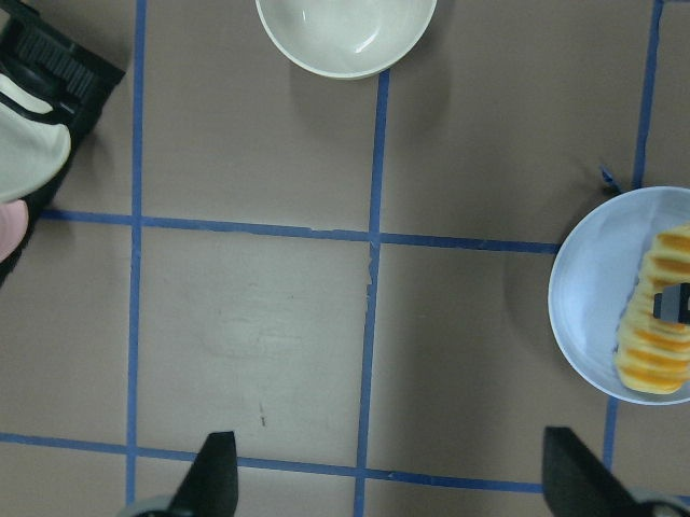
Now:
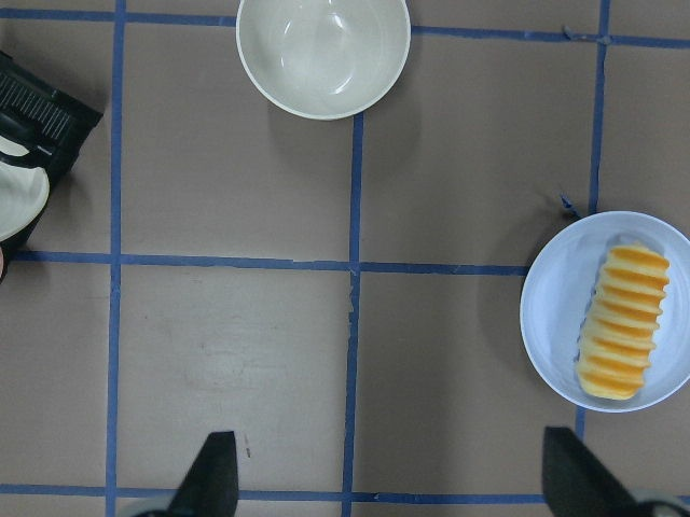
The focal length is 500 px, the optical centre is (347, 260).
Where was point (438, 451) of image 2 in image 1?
[455, 433]
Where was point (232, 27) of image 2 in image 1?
out of view
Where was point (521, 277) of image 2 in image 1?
[552, 255]
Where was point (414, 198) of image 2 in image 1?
[441, 167]
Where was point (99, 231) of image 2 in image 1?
[121, 192]
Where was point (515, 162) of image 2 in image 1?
[555, 129]
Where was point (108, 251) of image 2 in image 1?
[129, 213]
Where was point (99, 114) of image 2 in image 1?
[121, 72]
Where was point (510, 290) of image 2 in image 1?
[539, 269]
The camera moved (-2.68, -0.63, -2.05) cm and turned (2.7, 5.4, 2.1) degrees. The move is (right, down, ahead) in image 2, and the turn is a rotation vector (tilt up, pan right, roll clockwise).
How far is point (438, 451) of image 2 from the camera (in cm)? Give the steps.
Same point in image 1: (455, 433)
Lens distortion: small
With the camera's turn undone = (455, 433) rotated by (-2.7, -5.4, -2.1) degrees = (415, 453)
Parallax in x = 415 - 438 = -23 px
Pixels from centre = 415 - 347 = 68 px
Depth = (focal length · move right - pixels from centre · move ahead) / parallax = (500 · (-2.68) - 68 · (-2.05)) / (-23) = (-1340 - (-139.4)) / (-23) = -1200.6 / (-23) = 52.2 cm
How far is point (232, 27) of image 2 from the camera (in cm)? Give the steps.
Same point in image 1: out of view, so can't triangulate
Depth by eye ≈ 49.3 cm
